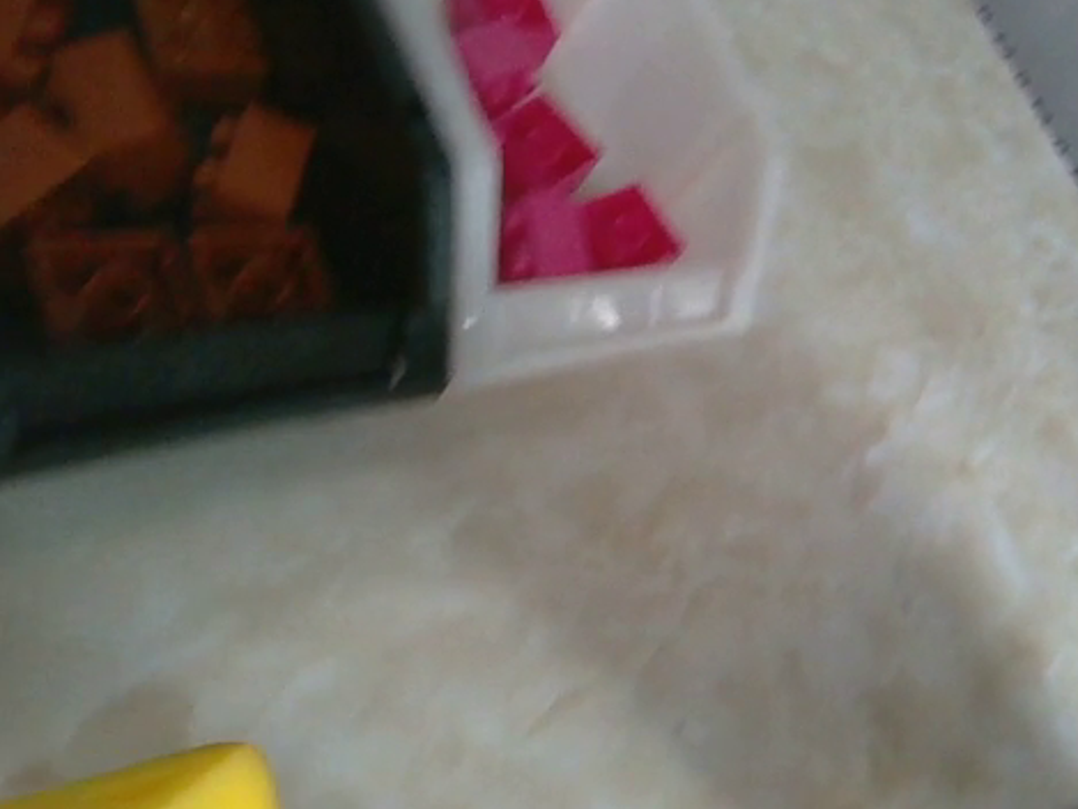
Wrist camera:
Prompt: For the white bin at (647, 74) to reach the location of the lego at (253, 173), what distances along the camera's left/right, up/down and forward/back are needed?
Response: left 11 centimetres, down 6 centimetres and back 8 centimetres

Prompt: For the magenta brick at (630, 235) to end up at the lego at (253, 173), does it shift right or left?
Response: left

Prompt: Check this for me: is the lego at (253, 173) wider than 4 centimetres?
Response: no

